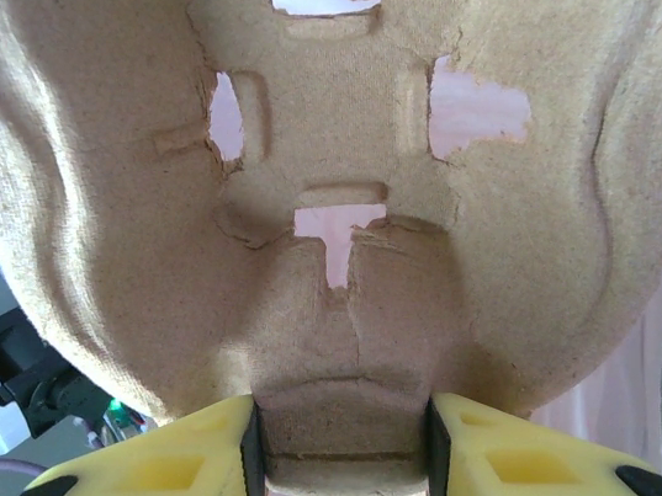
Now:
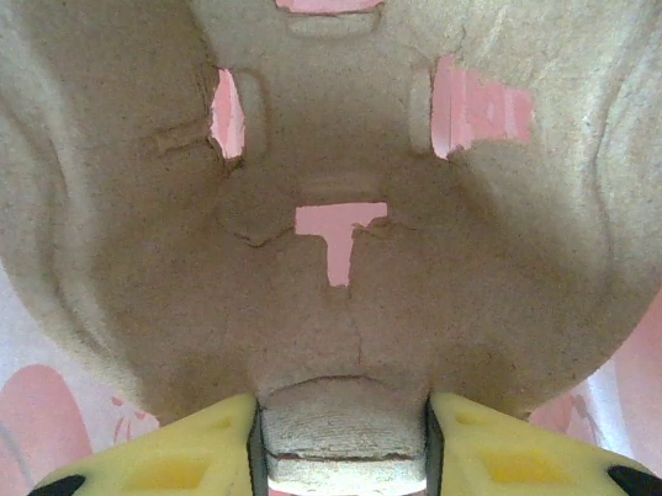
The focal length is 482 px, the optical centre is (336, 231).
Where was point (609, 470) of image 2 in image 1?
on the gripper
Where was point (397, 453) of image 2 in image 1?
moved
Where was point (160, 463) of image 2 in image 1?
on the gripper
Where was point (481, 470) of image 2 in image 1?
on the gripper
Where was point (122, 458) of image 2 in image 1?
on the gripper
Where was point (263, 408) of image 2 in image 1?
moved
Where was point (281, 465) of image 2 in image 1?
moved
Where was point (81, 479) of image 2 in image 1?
on the gripper
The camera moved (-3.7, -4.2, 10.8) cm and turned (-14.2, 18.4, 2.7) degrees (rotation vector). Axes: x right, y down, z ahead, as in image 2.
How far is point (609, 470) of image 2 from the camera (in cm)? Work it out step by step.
In image 1: it moves with the camera, so can't triangulate
Depth by eye ≈ 6.2 cm
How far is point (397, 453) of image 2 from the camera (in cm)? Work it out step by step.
In image 1: it moved, so can't triangulate
Depth by eye ≈ 8.5 cm
